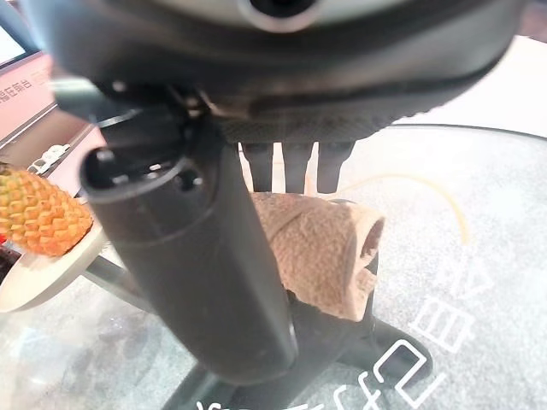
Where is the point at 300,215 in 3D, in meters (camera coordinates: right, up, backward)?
(0.012, -0.001, -0.113)

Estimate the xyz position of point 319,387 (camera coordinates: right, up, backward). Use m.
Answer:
(0.023, -0.086, -0.128)

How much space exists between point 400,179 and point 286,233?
5.30 inches

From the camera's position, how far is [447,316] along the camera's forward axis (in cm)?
12.7

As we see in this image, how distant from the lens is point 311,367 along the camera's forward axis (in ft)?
0.417

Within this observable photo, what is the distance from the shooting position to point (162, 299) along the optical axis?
0.063 metres

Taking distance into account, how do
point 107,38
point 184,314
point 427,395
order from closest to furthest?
point 107,38 → point 184,314 → point 427,395

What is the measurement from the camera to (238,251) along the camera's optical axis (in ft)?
0.201

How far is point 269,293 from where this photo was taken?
0.072 metres

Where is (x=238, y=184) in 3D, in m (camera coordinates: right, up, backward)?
(-0.008, 0.007, -0.062)

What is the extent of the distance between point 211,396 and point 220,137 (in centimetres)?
15.2

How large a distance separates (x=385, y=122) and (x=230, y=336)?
0.069 m

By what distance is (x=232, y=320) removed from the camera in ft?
0.221

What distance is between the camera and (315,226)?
0.354ft

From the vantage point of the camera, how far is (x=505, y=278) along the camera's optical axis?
127 mm

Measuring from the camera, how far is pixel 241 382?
0.081m

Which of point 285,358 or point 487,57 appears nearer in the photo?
point 487,57

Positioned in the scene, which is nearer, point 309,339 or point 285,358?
point 285,358

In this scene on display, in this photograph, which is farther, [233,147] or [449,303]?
[449,303]

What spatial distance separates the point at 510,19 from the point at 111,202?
77 millimetres

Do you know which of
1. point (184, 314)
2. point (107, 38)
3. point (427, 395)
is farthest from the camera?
point (427, 395)

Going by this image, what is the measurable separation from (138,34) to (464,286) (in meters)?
0.165

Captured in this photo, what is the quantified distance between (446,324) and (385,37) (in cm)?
13.4
